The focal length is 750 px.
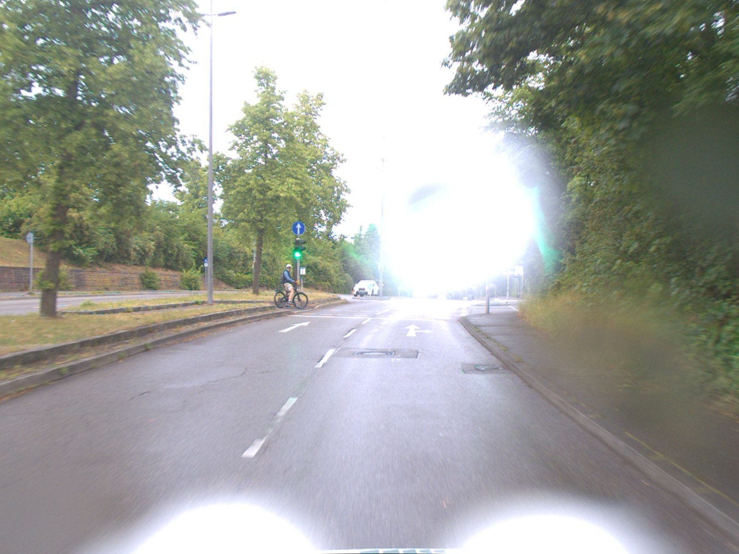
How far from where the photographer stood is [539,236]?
2761 centimetres

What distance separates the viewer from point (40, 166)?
14.0 m

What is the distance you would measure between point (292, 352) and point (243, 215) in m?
21.5

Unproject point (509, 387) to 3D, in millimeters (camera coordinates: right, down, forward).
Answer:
(1900, 1435, 10121)

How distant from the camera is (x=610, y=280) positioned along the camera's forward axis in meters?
14.5

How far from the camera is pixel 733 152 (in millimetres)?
10507

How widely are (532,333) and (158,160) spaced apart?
930 centimetres

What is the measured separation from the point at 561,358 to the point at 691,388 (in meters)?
4.20

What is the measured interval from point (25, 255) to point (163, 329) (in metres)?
32.6

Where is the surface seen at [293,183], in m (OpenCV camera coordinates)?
(-3.48, -4.08, 34.26)

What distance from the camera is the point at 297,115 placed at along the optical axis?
4399 cm

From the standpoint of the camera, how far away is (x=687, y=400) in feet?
26.5

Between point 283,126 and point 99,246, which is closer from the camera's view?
point 283,126

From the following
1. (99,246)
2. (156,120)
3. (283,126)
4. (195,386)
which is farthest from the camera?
(99,246)

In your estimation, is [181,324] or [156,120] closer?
[156,120]

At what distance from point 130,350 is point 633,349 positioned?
8.18 metres

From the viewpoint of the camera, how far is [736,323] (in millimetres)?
8985

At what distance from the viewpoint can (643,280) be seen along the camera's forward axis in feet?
43.5

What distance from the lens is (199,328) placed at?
17.9m

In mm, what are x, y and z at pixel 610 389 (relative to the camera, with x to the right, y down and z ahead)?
(2891, 1283, 8914)

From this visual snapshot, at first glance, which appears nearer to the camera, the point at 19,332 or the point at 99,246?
the point at 19,332

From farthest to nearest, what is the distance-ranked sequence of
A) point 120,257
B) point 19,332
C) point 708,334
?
point 120,257, point 19,332, point 708,334

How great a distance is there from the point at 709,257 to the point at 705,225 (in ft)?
2.42
